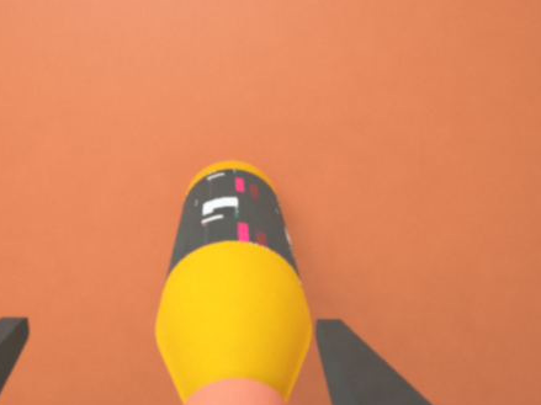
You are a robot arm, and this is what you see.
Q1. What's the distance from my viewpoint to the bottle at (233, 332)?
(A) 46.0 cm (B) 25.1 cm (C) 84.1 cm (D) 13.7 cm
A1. (D) 13.7 cm

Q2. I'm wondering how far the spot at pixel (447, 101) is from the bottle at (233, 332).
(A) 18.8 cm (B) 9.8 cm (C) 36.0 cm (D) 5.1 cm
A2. (A) 18.8 cm

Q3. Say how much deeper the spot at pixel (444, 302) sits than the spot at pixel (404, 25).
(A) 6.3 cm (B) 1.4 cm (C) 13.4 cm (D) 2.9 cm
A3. (A) 6.3 cm

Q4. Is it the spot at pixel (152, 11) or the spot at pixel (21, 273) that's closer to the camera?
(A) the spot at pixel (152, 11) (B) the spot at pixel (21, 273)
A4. (A) the spot at pixel (152, 11)

